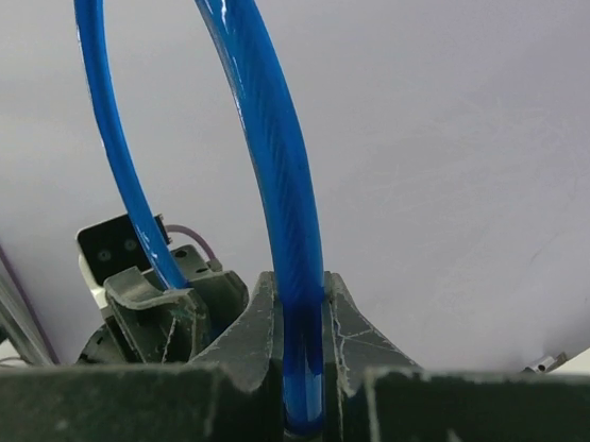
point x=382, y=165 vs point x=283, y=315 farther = point x=382, y=165
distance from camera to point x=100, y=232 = 30cm
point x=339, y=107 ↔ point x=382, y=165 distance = 10cm
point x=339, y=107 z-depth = 66cm
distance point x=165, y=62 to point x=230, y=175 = 19cm
